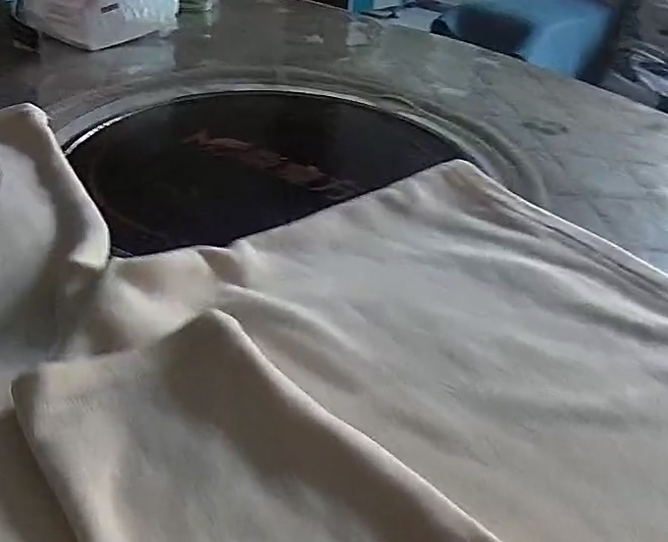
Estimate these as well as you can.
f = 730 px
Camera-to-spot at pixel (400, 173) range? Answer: 392 millimetres
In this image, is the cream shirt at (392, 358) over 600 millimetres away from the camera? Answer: No
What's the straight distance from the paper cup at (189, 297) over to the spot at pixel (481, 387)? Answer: Not in this picture
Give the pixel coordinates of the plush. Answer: Not in the image
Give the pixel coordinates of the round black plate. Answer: (235, 162)
